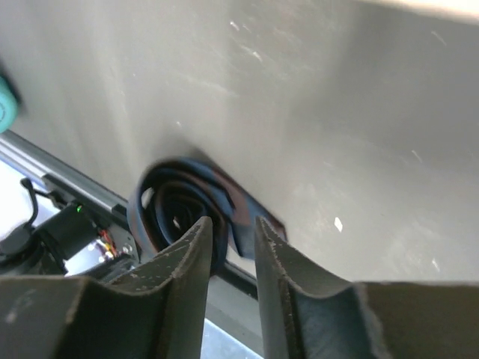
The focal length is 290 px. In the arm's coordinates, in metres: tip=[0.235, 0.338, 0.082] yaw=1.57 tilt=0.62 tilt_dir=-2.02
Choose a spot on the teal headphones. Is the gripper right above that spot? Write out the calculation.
Teal headphones: pixel (9, 106)
Going straight down, the gripper lands at: (288, 162)
Gap right in the image ≈ -0.351 m
Gap up in the image ≈ -0.029 m (as if seen from straight overhead; perspective puts the point's pixel above the landing spot)
Image right, in the arm's axes = (cos(yaw), sin(yaw)) = (cos(1.57), sin(1.57)) = (0.001, 1.000)
Image up, in the arm's axes = (-sin(yaw), cos(yaw)) = (-1.000, 0.001)
Move = gap right × image right + gap up × image up = -0.351 × (0.001, 1.000) + (-0.029) × (-1.000, 0.001) = (0.029, -0.351) m
Target = tip + move = (0.235, 0.338) + (0.029, -0.351) = (0.264, -0.013) m
Distance to move = √(0.029² + (-0.351)²) = 0.352 m
Lined up (within 0.02 m)? 0.352 ≥ 0.02, so no
